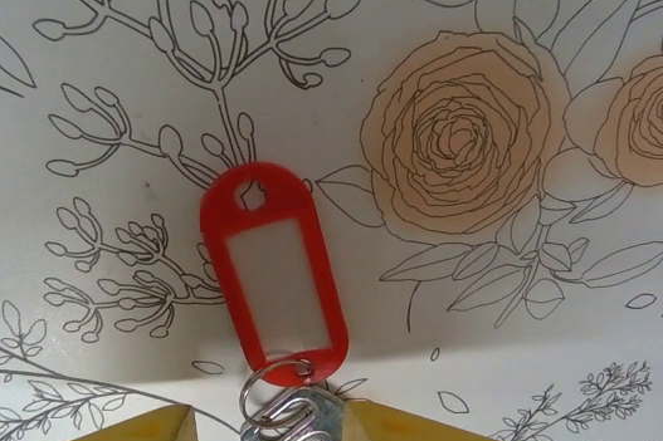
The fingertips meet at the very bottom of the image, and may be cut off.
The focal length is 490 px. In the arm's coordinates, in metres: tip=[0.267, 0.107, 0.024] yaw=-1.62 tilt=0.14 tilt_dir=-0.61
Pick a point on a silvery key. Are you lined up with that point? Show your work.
Silvery key: at (292, 437)
Going straight down, the gripper lands at: (264, 383)
Error right in the image ≈ 0.007 m
Error up in the image ≈ -0.017 m
Image right, in the arm's axes = (cos(yaw), sin(yaw)) = (cos(-1.62), sin(-1.62)) = (-0.049, -0.999)
Image up, in the arm's axes = (-sin(yaw), cos(yaw)) = (0.999, -0.049)
Move = error right × image right + error up × image up = 0.007 × (-0.049, -0.999) + (-0.017) × (0.999, -0.049) = (-0.017, -0.006) m
New position = tip + move = (0.267, 0.107) + (-0.017, -0.006) = (0.250, 0.101) m
Distance to move = √((-0.017)² + (-0.006)²) = 0.018 m
Lined up (within 0.02 m)? 0.018 < 0.02, so yes
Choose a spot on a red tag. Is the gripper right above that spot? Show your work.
Red tag: at (273, 270)
Going straight down, the gripper lands at: (264, 383)
Error right in the image ≈ 0.002 m
Error up in the image ≈ 0.026 m
Image right, in the arm's axes = (cos(yaw), sin(yaw)) = (cos(-1.62), sin(-1.62)) = (-0.049, -0.999)
Image up, in the arm's axes = (-sin(yaw), cos(yaw)) = (0.999, -0.049)
Move = error right × image right + error up × image up = 0.002 × (-0.049, -0.999) + 0.026 × (0.999, -0.049) = (0.026, -0.003) m
New position = tip + move = (0.267, 0.107) + (0.026, -0.003) = (0.293, 0.104) m
Distance to move = √(0.026² + (-0.003)²) = 0.026 m
Lined up (within 0.02 m)? 0.026 ≥ 0.02, so no
